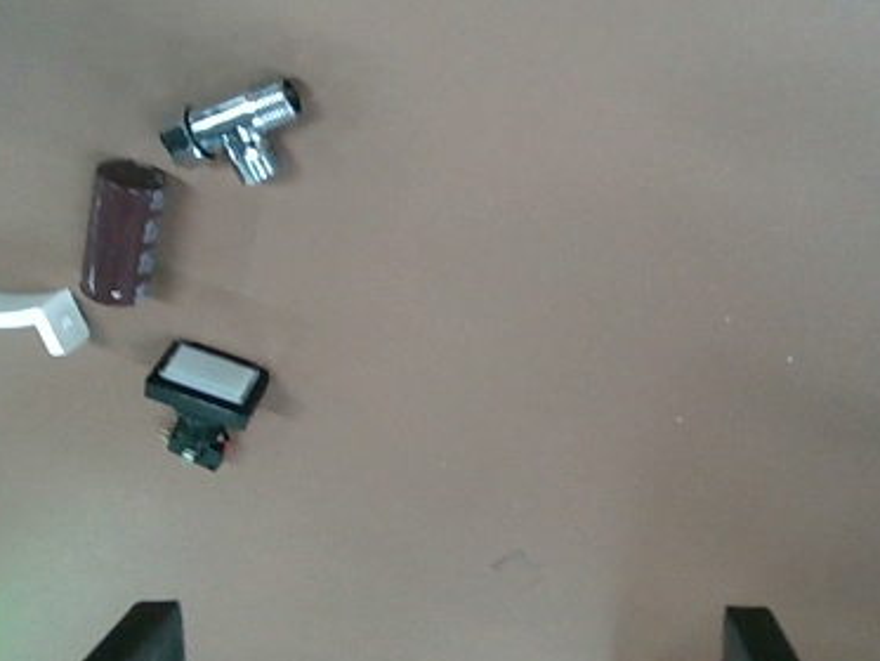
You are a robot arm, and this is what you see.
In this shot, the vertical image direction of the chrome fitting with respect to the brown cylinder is up.
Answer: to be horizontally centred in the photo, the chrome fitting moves right.
